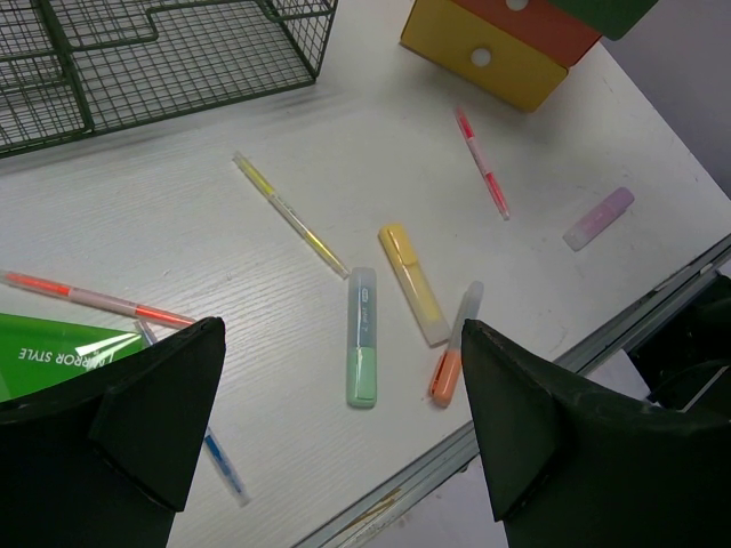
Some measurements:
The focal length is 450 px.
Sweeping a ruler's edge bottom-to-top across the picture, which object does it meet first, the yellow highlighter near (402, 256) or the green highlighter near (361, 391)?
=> the green highlighter
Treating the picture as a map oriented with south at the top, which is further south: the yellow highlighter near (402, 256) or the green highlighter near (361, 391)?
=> the yellow highlighter
